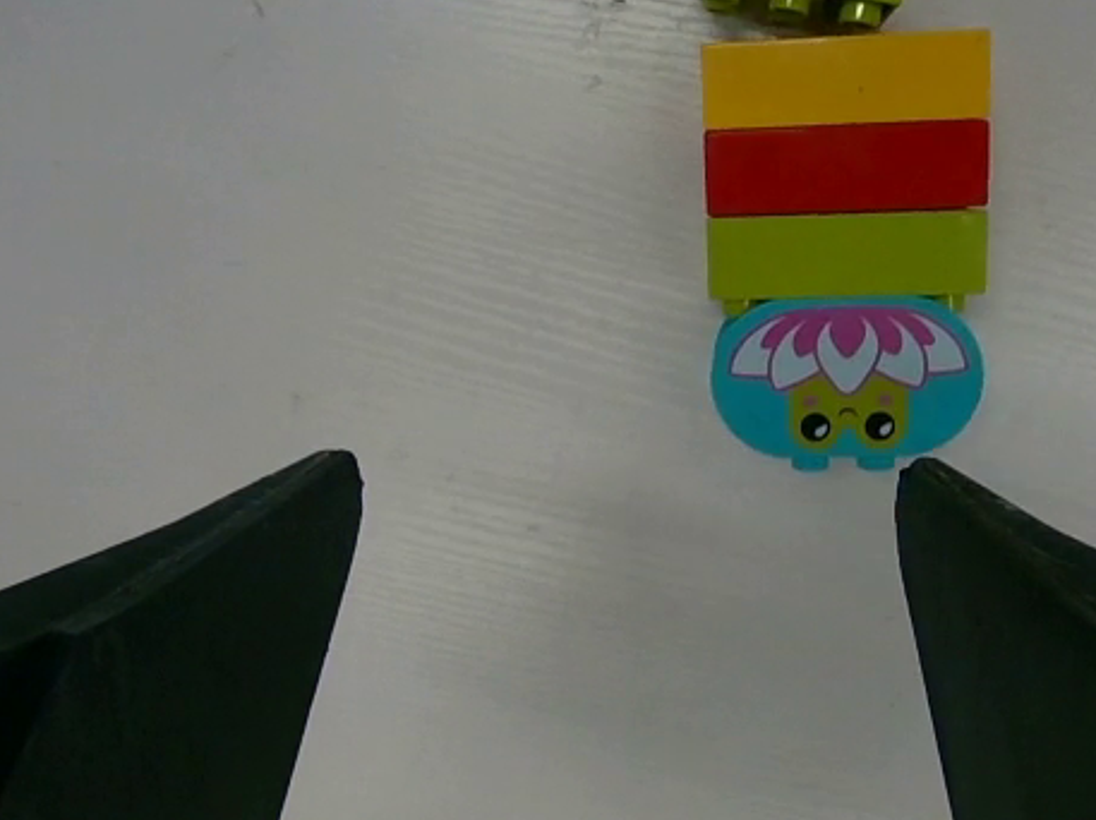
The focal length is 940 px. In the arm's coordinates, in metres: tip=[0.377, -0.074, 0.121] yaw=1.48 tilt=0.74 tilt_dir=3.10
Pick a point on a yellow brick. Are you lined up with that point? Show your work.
Yellow brick: pixel (869, 77)
Going straight down, the gripper lands at: (652, 376)
Offset right in the picture ≈ 0.049 m
Offset up in the picture ≈ 0.072 m
Picture right, in the arm's axes = (cos(yaw), sin(yaw)) = (cos(1.48), sin(1.48)) = (0.091, 0.996)
Picture up, in the arm's axes = (-sin(yaw), cos(yaw)) = (-0.996, 0.091)
Move = offset right * picture right + offset up * picture up = 0.049 * (0.091, 0.996) + 0.072 * (-0.996, 0.091) = (-0.067, 0.055) m
New position = tip + move = (0.377, -0.074) + (-0.067, 0.055) = (0.310, -0.019) m
Distance to move = sqrt((-0.067)^2 + 0.055^2) = 0.087 m
Lined up (within 0.02 m)? 0.087 >= 0.02, so no
